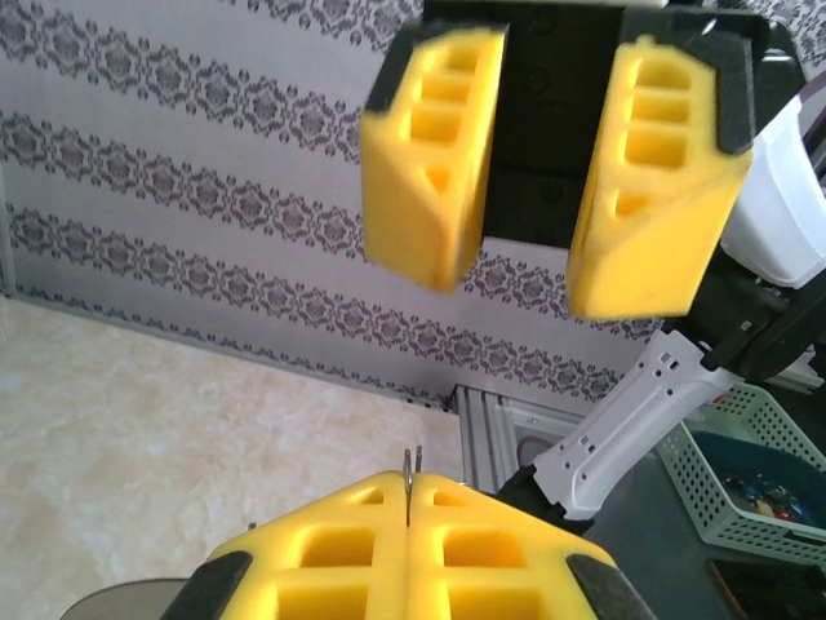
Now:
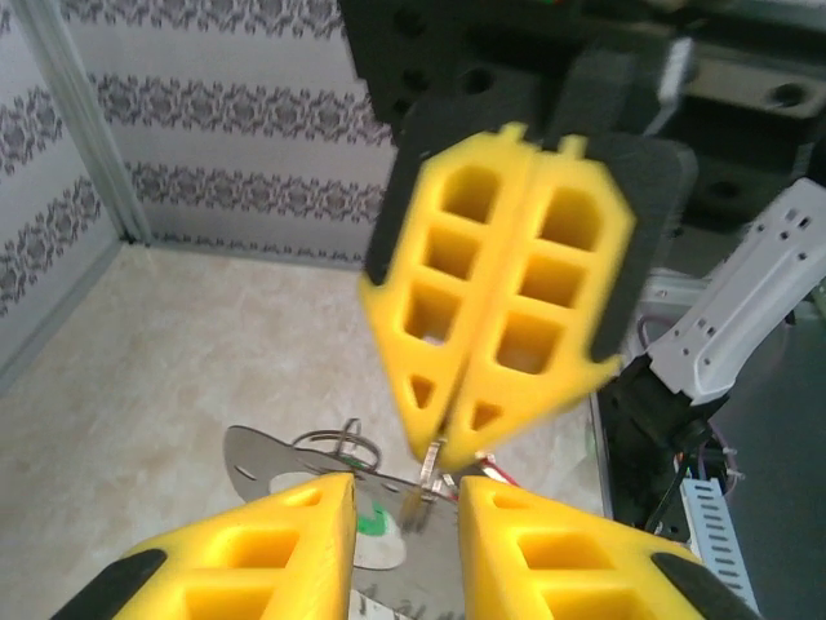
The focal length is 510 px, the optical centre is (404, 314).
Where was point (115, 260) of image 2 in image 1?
out of view
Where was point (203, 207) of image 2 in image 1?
[89, 267]
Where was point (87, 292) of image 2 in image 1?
out of view
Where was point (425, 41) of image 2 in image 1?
moved
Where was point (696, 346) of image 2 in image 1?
[577, 461]
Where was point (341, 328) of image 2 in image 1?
[222, 416]
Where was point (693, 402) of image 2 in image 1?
[566, 515]
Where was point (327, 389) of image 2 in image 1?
[197, 480]
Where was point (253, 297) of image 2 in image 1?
[127, 371]
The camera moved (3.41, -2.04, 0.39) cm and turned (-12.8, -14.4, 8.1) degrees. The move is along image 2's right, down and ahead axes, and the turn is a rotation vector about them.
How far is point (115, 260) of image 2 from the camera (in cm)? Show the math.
In image 1: out of view, so can't triangulate
Depth ~ 77.9 cm
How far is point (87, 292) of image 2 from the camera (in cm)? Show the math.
In image 1: out of view, so can't triangulate
Depth ~ 73.2 cm
